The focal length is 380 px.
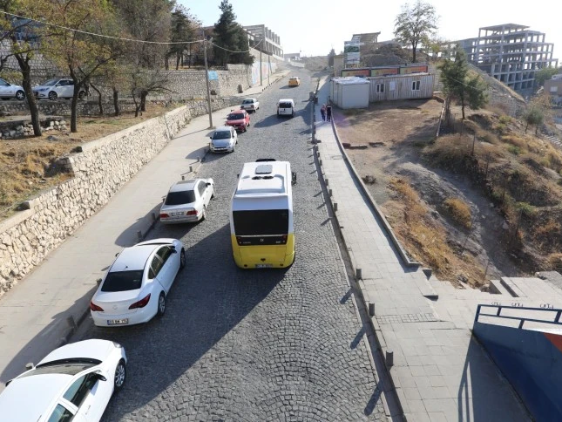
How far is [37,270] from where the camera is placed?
1242 cm

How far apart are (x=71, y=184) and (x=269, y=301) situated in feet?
33.9

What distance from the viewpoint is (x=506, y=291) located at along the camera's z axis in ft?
40.8

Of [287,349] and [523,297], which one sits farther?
[523,297]

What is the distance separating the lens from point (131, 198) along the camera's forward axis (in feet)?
60.9

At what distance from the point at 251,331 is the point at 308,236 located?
5301 millimetres

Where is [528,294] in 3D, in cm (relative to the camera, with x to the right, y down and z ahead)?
(787, 265, 1221)

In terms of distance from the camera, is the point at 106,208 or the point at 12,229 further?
the point at 106,208

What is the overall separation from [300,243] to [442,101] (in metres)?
32.8

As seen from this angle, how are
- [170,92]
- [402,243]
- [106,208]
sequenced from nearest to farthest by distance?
[402,243] < [106,208] < [170,92]

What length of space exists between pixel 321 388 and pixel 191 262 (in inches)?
257

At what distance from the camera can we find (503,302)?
461 inches

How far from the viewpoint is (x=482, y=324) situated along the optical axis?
9014 millimetres

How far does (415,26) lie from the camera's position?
54.0 m

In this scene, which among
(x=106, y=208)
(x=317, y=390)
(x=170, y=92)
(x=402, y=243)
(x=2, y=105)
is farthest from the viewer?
(x=170, y=92)

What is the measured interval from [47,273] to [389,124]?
27.5 m

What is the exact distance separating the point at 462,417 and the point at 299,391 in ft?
9.94

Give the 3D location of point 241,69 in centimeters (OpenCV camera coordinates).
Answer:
(-582, -2095, 5606)

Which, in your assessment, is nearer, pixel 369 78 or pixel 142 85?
pixel 142 85

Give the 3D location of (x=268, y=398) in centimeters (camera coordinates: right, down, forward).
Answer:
(-24, 365, 738)

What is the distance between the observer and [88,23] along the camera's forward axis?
2068cm

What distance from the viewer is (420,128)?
30465 millimetres

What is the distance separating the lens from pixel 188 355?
857 cm
